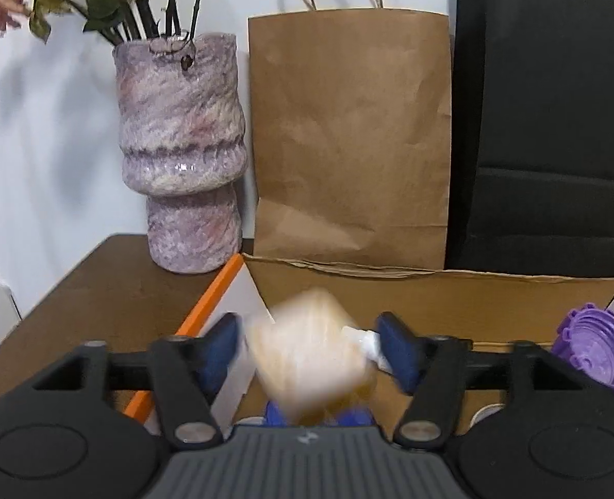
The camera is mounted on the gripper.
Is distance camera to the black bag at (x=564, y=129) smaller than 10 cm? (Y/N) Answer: N
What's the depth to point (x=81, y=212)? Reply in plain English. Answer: I'd say 51 cm.
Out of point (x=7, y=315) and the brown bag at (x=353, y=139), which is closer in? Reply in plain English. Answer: It's the brown bag at (x=353, y=139).
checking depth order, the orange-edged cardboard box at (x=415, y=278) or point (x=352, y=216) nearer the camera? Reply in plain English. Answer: That's the orange-edged cardboard box at (x=415, y=278).
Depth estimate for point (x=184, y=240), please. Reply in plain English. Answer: Point (x=184, y=240) sits about 38 cm away.
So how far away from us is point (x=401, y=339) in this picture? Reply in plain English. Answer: It's about 12 cm away.
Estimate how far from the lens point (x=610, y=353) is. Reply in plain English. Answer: Looks like 15 cm.
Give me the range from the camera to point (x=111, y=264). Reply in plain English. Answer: Depth: 41 cm.
